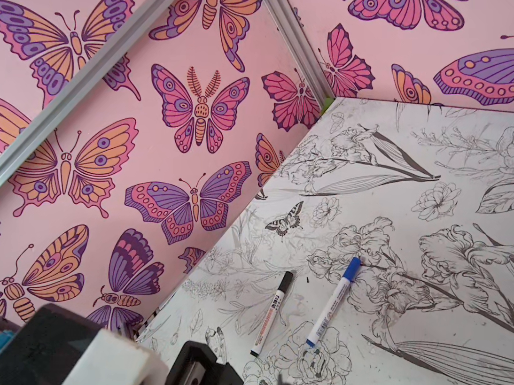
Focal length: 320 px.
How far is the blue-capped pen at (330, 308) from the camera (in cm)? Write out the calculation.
True size ≈ 13.8 cm
Opposite edges: (309, 345), (359, 258)
Apparent size = sqrt((359 - 309)^2 + (345 - 258)^2) = 100 px
Distance = focal length * true size / apparent size = 320 * 13.8 / 100 = 44.2 cm
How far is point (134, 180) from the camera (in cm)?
66.8
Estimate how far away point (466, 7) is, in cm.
42.4
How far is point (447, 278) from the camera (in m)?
0.390
